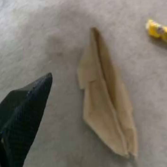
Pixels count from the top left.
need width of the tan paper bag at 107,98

8.6 centimetres

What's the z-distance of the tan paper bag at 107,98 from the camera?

29.0 centimetres

